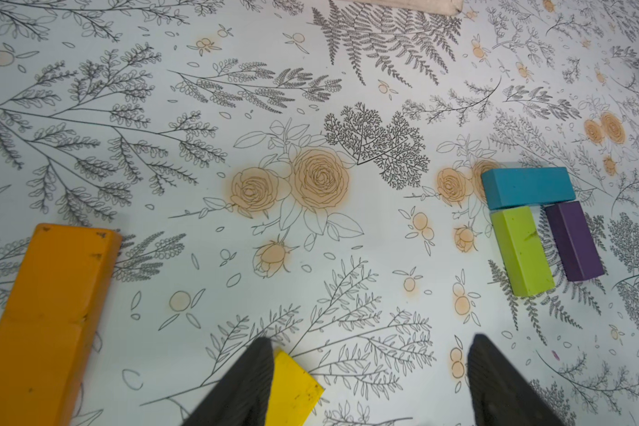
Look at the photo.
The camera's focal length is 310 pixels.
The along-axis distance from the fingertips to the purple block at (x=583, y=267) works out to 12.9 cm.
Lining the jaws up with the long orange wooden block at (x=17, y=414) requires a translation of 13.2 cm left and 4.0 cm down.
The distance between the lens and the long orange wooden block at (x=17, y=414) is 11.7 cm.
With the gripper as reference, the purple block at (x=583, y=267) sits to the right.
